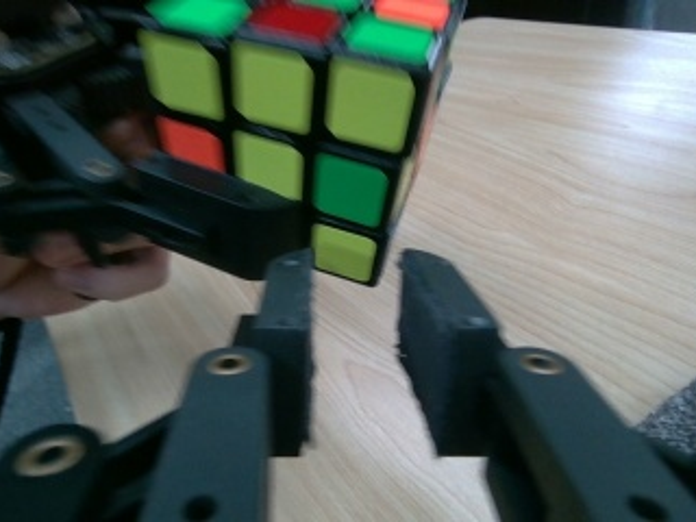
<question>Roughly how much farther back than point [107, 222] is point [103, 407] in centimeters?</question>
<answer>Roughly 13.7 cm farther from the camera.</answer>
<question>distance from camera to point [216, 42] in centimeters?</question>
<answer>The depth is 8.8 cm.</answer>
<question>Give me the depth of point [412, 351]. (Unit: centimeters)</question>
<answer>I'd say 9.4 cm.</answer>
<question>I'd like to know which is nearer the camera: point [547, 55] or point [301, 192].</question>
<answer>It's point [301, 192].</answer>
